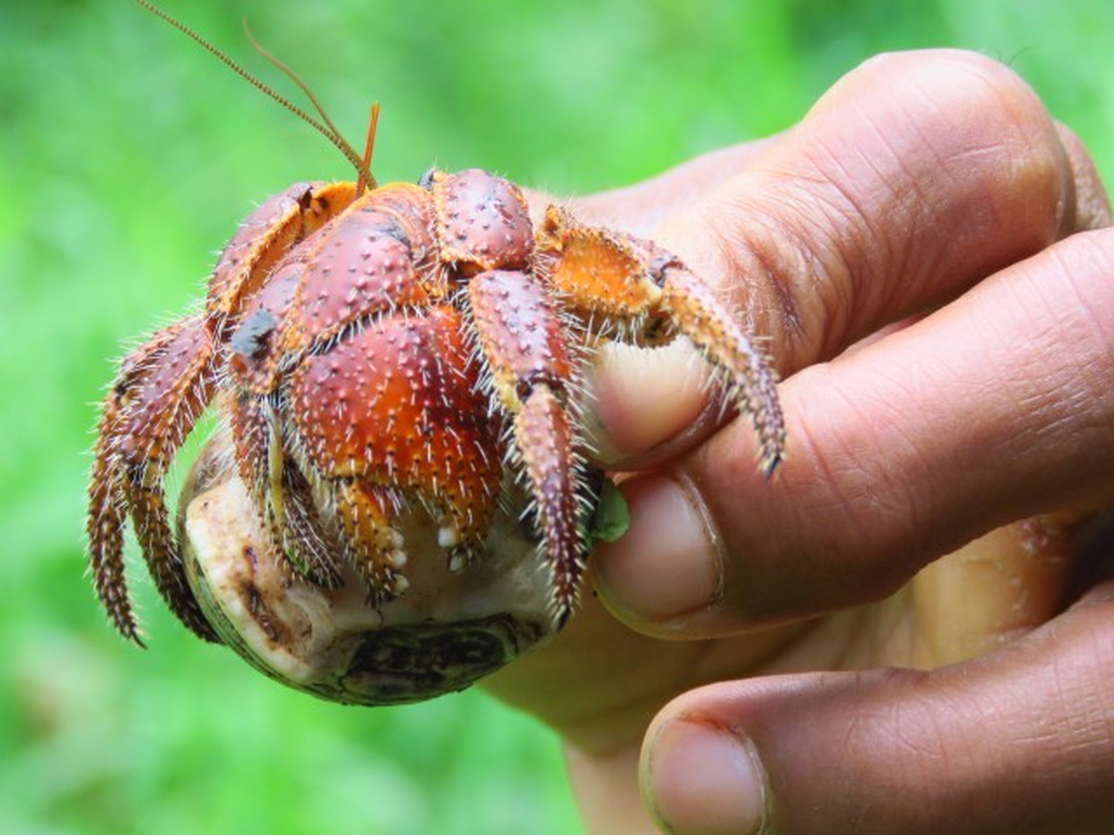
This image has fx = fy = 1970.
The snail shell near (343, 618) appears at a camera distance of 0.17 m.
